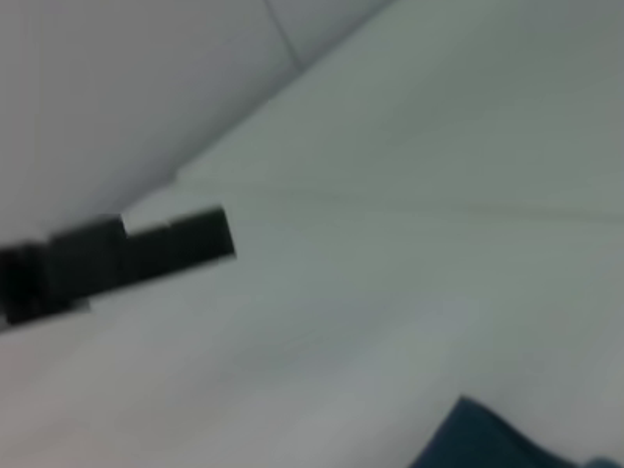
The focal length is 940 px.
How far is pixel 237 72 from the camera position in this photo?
0.97 metres

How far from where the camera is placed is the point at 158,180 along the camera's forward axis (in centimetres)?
92.4

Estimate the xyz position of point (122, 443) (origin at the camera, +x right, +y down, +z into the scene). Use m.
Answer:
(-0.104, 0.116, 0.541)

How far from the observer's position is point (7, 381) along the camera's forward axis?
0.69m

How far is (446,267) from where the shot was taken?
20.98 inches

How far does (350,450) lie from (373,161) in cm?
31.0

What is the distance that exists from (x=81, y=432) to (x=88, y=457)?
0.03 m

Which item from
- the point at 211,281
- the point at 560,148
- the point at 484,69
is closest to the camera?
the point at 560,148

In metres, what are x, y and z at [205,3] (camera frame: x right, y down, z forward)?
(-0.105, -0.227, 0.933)

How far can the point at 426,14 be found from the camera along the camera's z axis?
37.62 inches

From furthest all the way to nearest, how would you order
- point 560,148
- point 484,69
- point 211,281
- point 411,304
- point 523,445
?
point 484,69 → point 211,281 → point 560,148 → point 411,304 → point 523,445

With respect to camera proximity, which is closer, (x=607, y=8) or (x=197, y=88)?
(x=607, y=8)

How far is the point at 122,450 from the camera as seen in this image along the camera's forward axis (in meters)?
0.54

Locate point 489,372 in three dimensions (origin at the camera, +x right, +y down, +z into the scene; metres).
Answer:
(0.082, 0.064, 0.437)

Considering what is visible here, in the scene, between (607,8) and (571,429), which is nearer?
(571,429)

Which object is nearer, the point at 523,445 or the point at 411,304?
the point at 523,445

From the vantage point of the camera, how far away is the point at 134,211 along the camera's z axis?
0.86 meters

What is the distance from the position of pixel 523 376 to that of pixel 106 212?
1.840 ft

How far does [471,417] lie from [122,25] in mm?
601

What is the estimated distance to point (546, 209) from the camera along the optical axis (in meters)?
0.53

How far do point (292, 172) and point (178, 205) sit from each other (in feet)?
0.39

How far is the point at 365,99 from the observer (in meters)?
0.83

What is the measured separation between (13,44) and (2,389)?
0.31 metres
